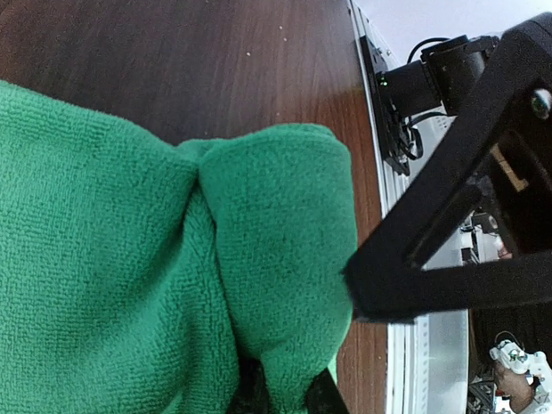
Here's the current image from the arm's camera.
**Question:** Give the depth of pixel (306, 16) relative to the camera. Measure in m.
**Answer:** 0.243 m

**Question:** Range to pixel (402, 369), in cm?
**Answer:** 23.7 cm

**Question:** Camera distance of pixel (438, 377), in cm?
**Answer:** 33.0 cm

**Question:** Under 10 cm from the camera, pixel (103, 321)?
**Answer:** yep

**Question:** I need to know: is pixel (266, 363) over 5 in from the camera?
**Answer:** nope

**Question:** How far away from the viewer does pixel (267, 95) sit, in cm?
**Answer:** 16.7 cm

